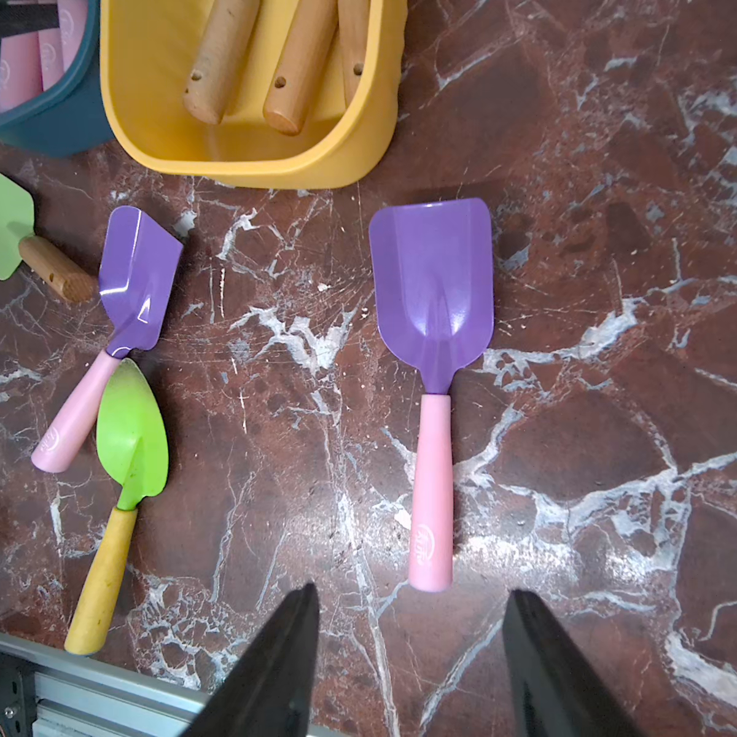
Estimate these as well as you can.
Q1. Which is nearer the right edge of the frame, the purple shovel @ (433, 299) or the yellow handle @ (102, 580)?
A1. The purple shovel

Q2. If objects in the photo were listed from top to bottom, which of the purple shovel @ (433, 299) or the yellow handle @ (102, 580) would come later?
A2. The yellow handle

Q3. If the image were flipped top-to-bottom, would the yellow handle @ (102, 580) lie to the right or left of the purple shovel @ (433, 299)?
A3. Left

